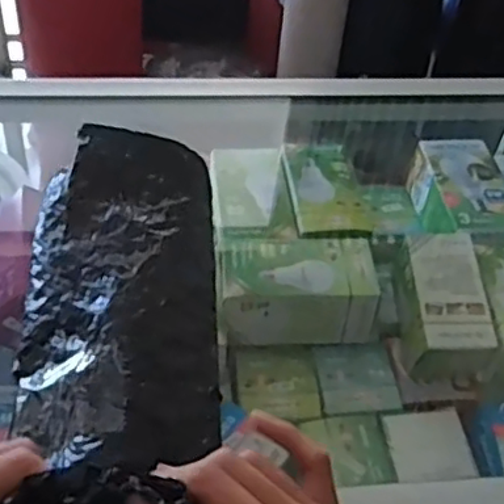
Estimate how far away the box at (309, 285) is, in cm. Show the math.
Opposite edges: (218, 292), (381, 292)
Real size ≈ 12.6 cm
Apparent size = 381 - 218 = 163 px
Focal length ≈ 760 px
Depth = focal length * real size / apparent size = 760 * 12.6 / 163 = 58.7 cm
